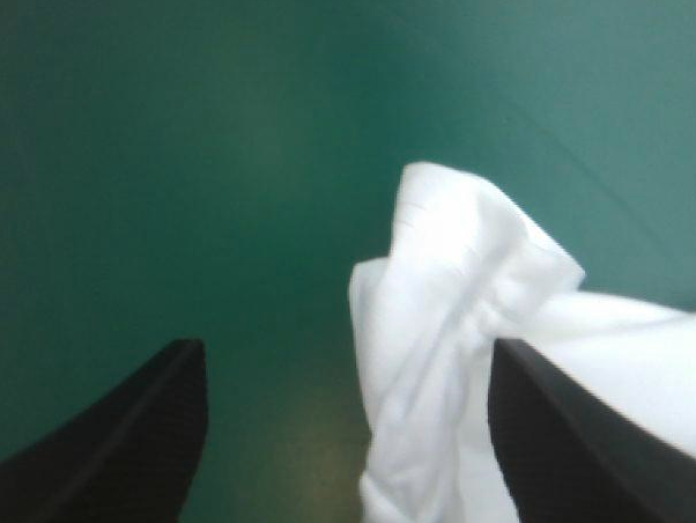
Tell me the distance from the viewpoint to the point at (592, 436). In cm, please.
I'd say 8.2 centimeters.
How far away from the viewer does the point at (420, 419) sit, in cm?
Depth: 20.3 centimeters.
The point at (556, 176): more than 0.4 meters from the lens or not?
no
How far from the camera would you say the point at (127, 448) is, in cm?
Somewhere near 8.3 centimeters.
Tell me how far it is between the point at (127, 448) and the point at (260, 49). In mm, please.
The distance is about 201 millimeters.
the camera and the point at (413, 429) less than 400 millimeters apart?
yes
